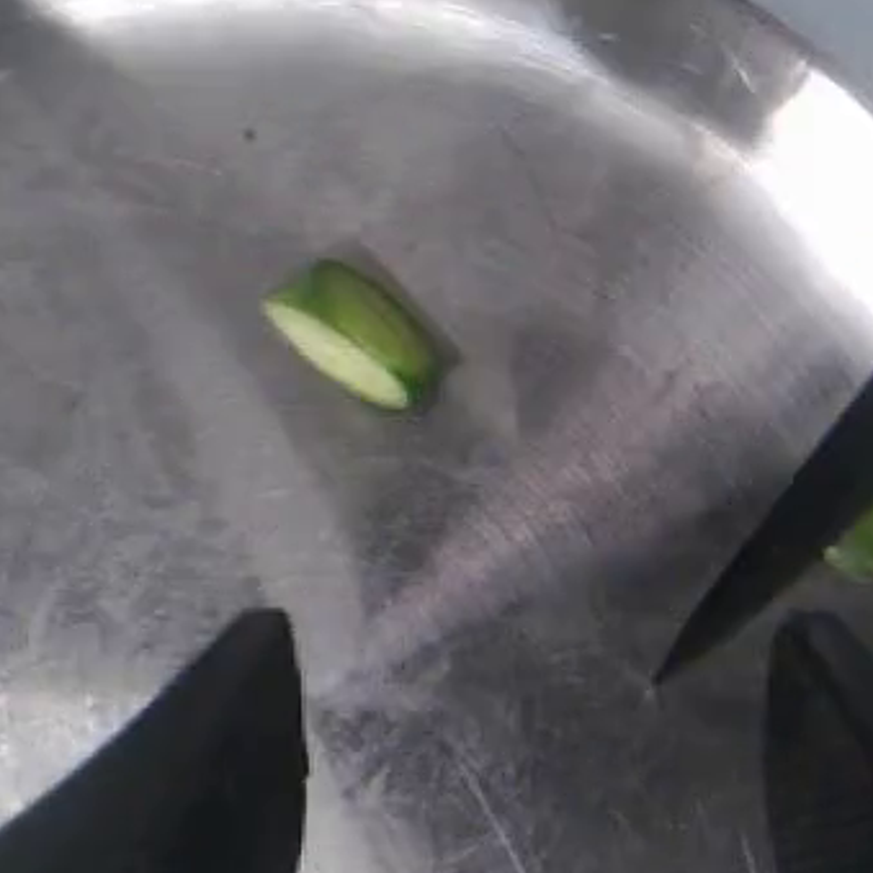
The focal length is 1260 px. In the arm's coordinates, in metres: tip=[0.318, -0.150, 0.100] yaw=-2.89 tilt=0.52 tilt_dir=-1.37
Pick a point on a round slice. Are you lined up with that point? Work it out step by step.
Round slice: at (333, 312)
Spot straight below the gripper: (518, 651)
Offset right in the image: about -0.027 m
Offset up in the image: about 0.049 m
Image right, in the arm's axes = (cos(yaw), sin(yaw)) = (cos(-2.89), sin(-2.89)) = (-0.969, -0.249)
Image up, in the arm's axes = (-sin(yaw), cos(yaw)) = (0.249, -0.969)
Move = offset right * image right + offset up * image up = -0.027 * (-0.969, -0.249) + 0.049 * (0.249, -0.969) = (0.038, -0.041) m
New position = tip + move = (0.318, -0.150) + (0.038, -0.041) = (0.356, -0.191) m
Length of the move = sqrt(0.038^2 + (-0.041)^2) = 0.056 m
Lined up (within 0.02 m)? 0.056 >= 0.02, so no
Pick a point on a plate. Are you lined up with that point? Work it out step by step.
Plate: at (19, 441)
Spot straight below the gripper: (518, 651)
Offset right in the image: about -0.077 m
Offset up in the image: about 0.032 m
Image right, in the arm's axes = (cos(yaw), sin(yaw)) = (cos(-2.89), sin(-2.89)) = (-0.969, -0.249)
Image up, in the arm's axes = (-sin(yaw), cos(yaw)) = (0.249, -0.969)
Move = offset right * image right + offset up * image up = -0.077 * (-0.969, -0.249) + 0.032 * (0.249, -0.969) = (0.083, -0.012) m
New position = tip + move = (0.318, -0.150) + (0.083, -0.012) = (0.401, -0.162) m
Length of the move = sqrt(0.083^2 + (-0.012)^2) = 0.084 m
Lined up (within 0.02 m)? 0.084 >= 0.02, so no
